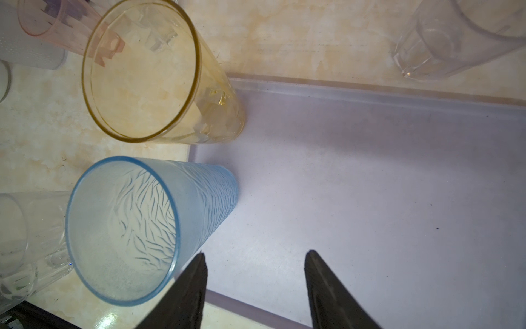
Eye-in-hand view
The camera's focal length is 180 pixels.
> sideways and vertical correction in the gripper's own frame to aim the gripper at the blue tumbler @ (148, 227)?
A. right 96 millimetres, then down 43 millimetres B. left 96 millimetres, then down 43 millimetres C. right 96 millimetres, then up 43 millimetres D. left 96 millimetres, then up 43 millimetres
B. left 96 millimetres, then down 43 millimetres
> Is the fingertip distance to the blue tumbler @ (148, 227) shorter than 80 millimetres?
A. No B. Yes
A. No
